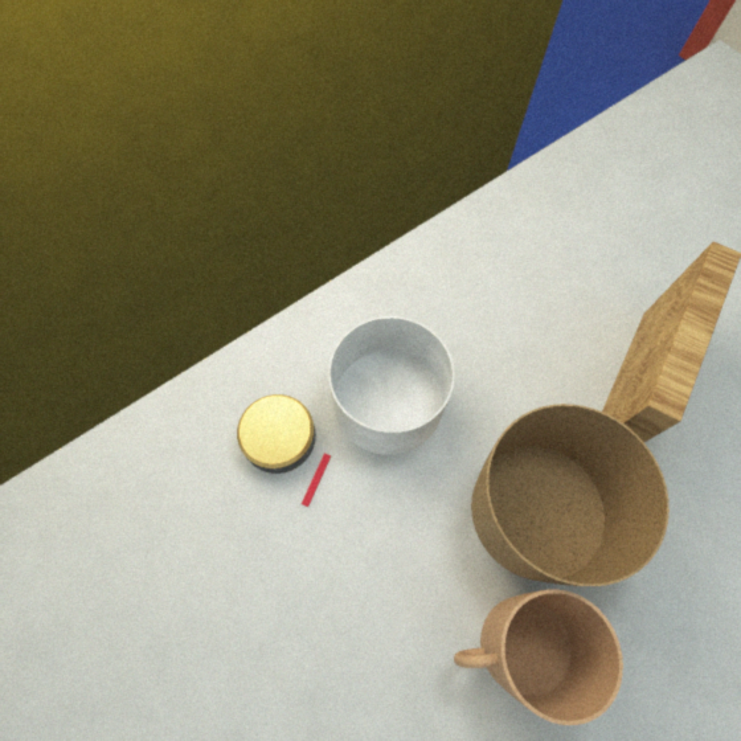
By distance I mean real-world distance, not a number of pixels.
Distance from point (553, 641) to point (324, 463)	0.295 meters
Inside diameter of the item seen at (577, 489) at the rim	0.157 meters
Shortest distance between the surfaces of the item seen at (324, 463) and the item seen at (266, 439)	0.013 meters
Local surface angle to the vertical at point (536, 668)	90°
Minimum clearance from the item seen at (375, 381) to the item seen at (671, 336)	0.168 meters
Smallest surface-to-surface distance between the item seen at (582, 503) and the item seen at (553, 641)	0.005 meters
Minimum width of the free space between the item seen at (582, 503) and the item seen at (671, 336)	0.014 meters
